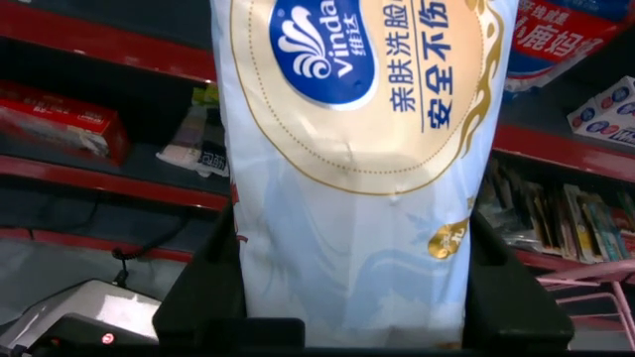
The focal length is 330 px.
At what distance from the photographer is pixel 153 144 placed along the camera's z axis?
789 mm

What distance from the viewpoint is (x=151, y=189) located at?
0.759 m

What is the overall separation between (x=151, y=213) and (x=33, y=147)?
1.357 feet

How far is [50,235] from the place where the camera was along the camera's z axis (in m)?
1.015

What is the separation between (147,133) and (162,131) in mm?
35

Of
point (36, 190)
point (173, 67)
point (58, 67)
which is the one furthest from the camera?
point (36, 190)

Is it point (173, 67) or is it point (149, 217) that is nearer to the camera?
point (173, 67)

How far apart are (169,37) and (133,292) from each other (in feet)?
2.489

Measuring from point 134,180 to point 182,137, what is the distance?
0.480ft

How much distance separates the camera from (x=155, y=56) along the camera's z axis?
40.5cm

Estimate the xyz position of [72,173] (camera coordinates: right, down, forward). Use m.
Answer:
(-0.533, -0.011, 0.702)

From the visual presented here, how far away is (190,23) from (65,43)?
0.485 ft

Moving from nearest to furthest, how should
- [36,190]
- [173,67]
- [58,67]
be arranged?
[173,67] → [58,67] → [36,190]

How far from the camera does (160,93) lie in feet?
2.495

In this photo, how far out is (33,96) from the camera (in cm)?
62.9

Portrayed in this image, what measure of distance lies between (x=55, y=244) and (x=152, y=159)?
2.164 feet

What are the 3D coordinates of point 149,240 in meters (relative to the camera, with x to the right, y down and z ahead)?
(-0.530, 0.198, 1.020)

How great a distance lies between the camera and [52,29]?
0.381 meters

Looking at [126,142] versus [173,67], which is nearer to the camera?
[173,67]

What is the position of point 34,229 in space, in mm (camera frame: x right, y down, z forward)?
(-855, 156, 971)

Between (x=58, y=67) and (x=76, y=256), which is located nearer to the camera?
(x=58, y=67)

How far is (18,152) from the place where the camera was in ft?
2.211

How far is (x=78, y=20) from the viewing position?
0.380 meters
